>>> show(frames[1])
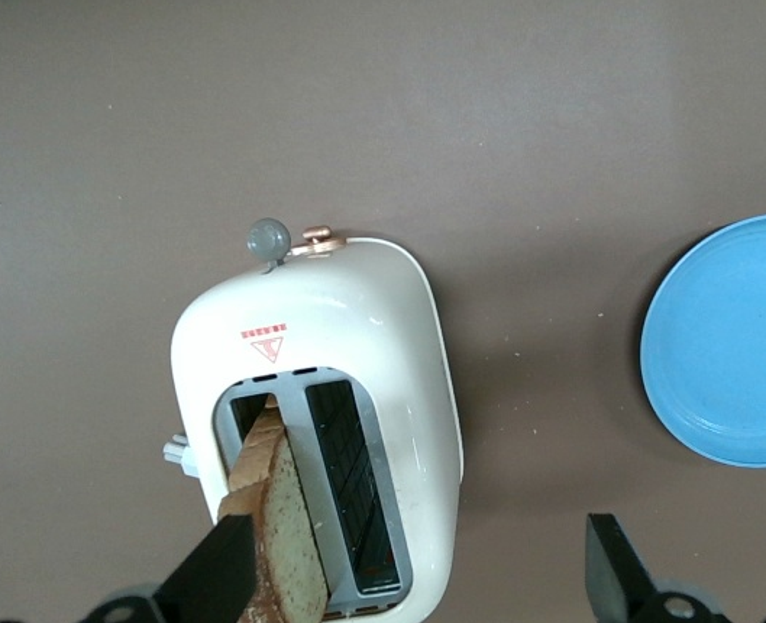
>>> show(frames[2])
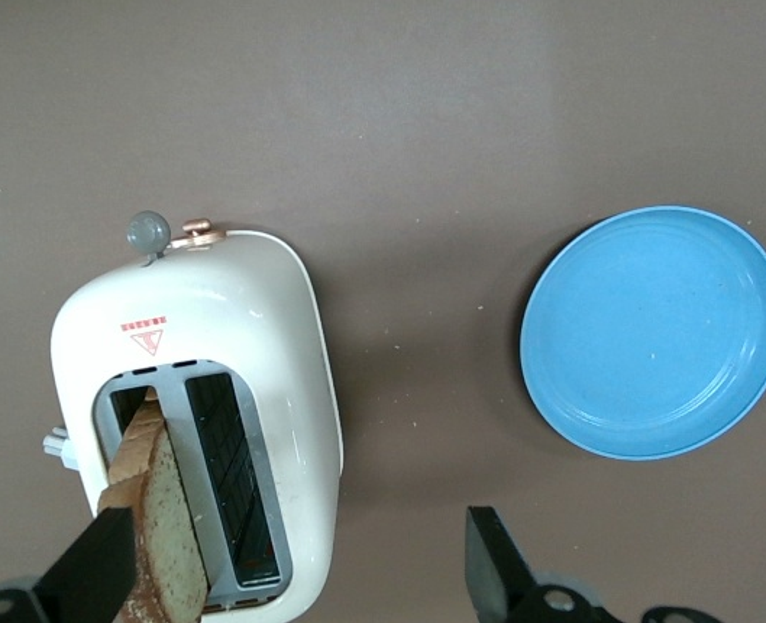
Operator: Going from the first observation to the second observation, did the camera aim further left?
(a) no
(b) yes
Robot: (a)
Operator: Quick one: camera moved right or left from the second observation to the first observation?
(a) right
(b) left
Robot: (b)
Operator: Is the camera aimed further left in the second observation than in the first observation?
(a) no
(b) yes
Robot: (a)
